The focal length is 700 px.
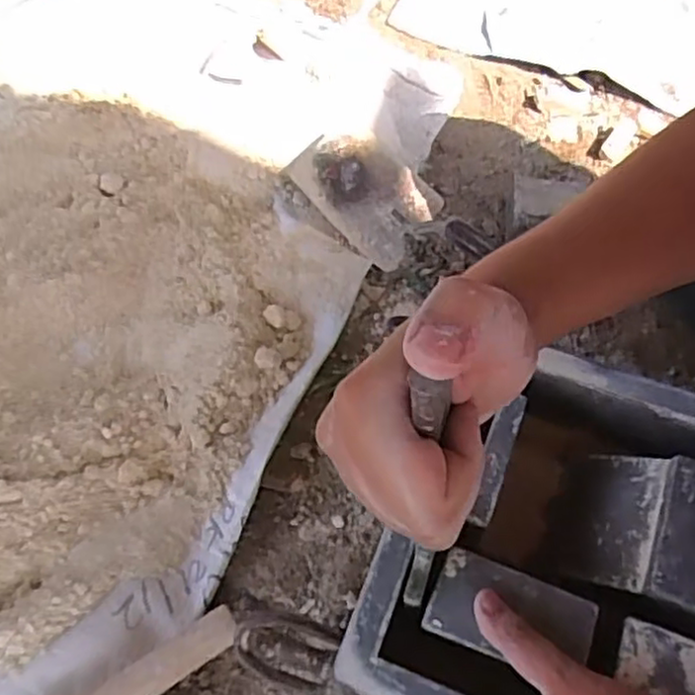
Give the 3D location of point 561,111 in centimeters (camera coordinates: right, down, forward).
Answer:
(24.2, -26.8, 74.7)

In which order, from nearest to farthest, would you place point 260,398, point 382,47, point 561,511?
point 561,511 < point 260,398 < point 382,47

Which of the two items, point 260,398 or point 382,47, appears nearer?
point 260,398

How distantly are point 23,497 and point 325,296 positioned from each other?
0.927 ft

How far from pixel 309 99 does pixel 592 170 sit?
0.322 m

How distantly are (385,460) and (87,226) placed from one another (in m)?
0.514

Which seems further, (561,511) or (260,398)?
(260,398)

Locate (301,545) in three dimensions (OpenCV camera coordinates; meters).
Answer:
(-0.032, 0.149, 0.550)

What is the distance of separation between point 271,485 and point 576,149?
0.475 meters

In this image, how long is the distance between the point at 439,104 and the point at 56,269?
1.414 feet

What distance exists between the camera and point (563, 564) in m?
0.462

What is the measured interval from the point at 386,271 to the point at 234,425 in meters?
0.200

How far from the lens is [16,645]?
495 mm

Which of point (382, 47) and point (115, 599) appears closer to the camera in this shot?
point (115, 599)

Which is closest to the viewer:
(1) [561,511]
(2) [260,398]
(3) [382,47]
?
(1) [561,511]

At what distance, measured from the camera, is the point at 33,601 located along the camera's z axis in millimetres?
513

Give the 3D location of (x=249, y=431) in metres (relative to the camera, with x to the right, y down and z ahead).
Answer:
(-0.077, 0.066, 0.582)

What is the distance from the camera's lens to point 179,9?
31.26 inches

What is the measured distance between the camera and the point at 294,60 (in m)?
0.770

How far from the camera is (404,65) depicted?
772 millimetres

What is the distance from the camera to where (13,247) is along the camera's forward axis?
0.639m

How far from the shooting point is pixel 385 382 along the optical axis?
246mm

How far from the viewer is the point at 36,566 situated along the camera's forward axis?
53.3cm
